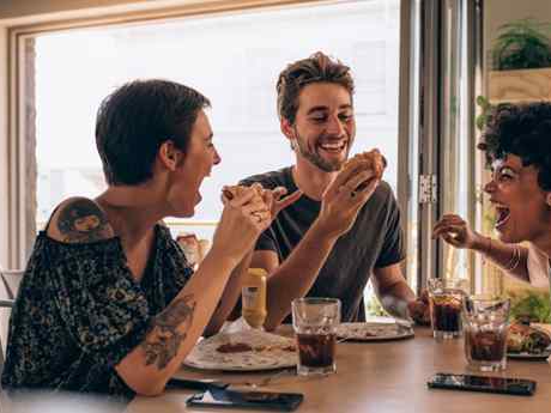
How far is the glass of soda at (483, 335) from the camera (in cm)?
133.0
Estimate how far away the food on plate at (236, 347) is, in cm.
145.0
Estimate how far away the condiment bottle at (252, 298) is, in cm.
167.3
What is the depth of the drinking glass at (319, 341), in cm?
129.9
